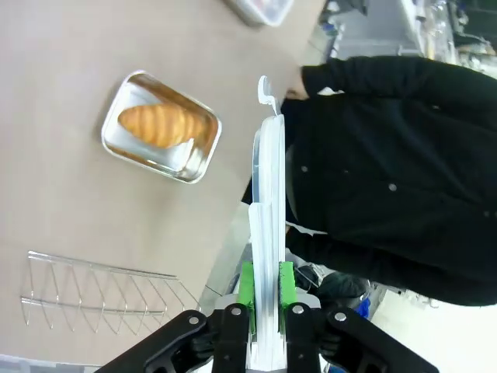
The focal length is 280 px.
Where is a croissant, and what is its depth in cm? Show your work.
Location: (163, 124)
Edge pixels: (159, 104), (163, 148)
Size in pixels = √((163 - 159)² + (148 - 104)²) = 44 px
Actual size ≈ 6.9 cm
Depth = focal length × actual size / size in pixels = 280 × 6.9 / 44 = 43.9 cm
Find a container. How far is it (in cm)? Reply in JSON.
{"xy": [183, 162], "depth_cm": 49.5}
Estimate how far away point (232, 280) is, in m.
2.002
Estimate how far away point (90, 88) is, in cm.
35.3
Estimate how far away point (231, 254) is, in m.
1.928
